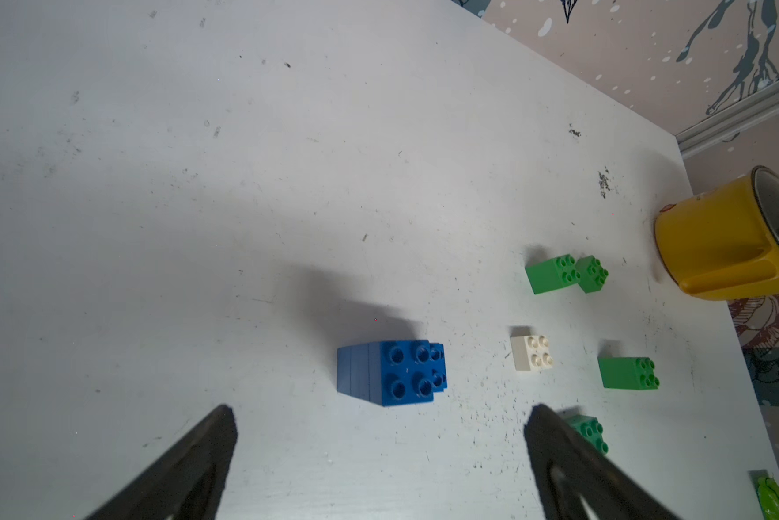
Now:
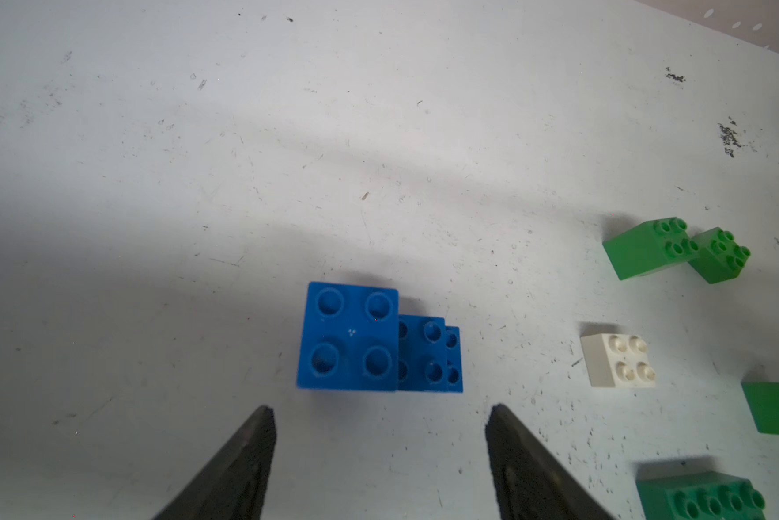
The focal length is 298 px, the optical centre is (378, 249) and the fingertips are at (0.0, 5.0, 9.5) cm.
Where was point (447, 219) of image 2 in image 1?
[424, 255]
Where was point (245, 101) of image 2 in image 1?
[258, 150]
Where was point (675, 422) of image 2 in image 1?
[561, 387]
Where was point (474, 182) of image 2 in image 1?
[442, 223]
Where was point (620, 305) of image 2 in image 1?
[533, 312]
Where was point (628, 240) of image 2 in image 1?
[540, 269]
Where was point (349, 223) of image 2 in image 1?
[354, 261]
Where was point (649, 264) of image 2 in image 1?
[552, 286]
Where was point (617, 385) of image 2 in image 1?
[531, 369]
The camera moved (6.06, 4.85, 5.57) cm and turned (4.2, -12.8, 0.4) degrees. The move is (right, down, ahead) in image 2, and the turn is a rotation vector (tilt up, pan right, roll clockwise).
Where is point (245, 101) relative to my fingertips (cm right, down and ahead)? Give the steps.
Same point in image 1: (258, 150)
Lens distortion: small
Without the rotation = (258, 150) rotated by (-4.2, 12.8, -0.4) degrees = (331, 179)
Disparity in x = 331 - 245 = 86 px
Pixels from centre = 331 - 378 = -47 px
Depth = (focal length * move right - pixels from centre * move ahead) / disparity = (298 * 6.06 - (-47) * 5.57) / 86 = (1805.88 - (-261.79)) / 86 = 2067.67 / 86 = 24.0 cm
Right of the camera: about -10.8 cm
Down from the camera: about -11.2 cm
From the fingertips = (right, down, depth) - fingertips = (-10.8, -11.2, 24.0) - (0.0, 5.0, 9.5) = (-10.8, -16.2, 14.5) cm
Between the fingers? no
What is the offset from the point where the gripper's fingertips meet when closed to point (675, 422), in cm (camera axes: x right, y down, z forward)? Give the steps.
Same point in image 1: (561, 387)
Lens distortion: small, but non-square pixels can throw off triangulation
Estimated depth: about 20.5 cm
Right of the camera: about 20.5 cm
Down from the camera: about 11.2 cm
From the fingertips = (right, down, depth) - fingertips = (20.5, 11.2, 20.5) - (0.0, 5.0, 9.5) = (20.5, 6.2, 11.0) cm
Between the fingers? no
